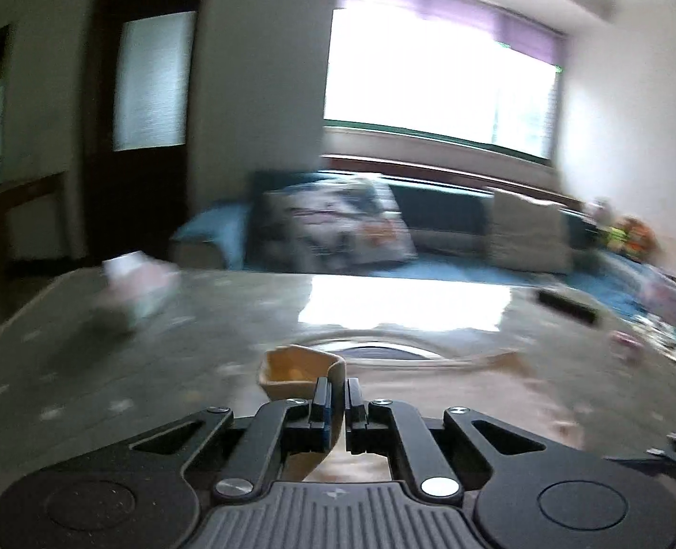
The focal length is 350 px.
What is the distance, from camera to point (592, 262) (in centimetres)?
198.3

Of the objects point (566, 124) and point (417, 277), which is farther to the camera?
point (566, 124)

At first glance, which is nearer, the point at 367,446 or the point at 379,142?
the point at 367,446

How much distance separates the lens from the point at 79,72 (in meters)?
1.512

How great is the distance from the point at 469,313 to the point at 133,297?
51.7 cm

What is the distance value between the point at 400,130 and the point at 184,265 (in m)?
2.031

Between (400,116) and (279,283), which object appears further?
(400,116)

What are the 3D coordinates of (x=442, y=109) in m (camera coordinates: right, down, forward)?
(0.836, -1.344, 2.548)

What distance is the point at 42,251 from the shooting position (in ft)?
6.127

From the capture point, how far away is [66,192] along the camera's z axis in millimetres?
1765

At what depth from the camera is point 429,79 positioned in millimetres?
2446

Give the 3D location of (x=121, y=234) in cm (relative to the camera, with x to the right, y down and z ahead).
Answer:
(-147.1, -29.5, 206.8)

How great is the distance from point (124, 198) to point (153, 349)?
211.2 cm

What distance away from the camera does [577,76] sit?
2.150m

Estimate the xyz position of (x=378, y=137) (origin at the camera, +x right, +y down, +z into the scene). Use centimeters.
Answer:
(29.4, -101.9, 246.5)

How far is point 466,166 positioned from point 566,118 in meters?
1.135

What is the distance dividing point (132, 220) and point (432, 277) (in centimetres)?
190.6

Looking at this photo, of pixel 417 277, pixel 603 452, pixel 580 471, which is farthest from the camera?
pixel 417 277

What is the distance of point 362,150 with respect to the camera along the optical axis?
248.5cm

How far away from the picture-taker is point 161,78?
76.09 inches

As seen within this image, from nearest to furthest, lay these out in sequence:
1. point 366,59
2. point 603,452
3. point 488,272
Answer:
point 603,452 → point 488,272 → point 366,59

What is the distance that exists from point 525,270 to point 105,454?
2144 millimetres

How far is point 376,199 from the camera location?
173.2cm
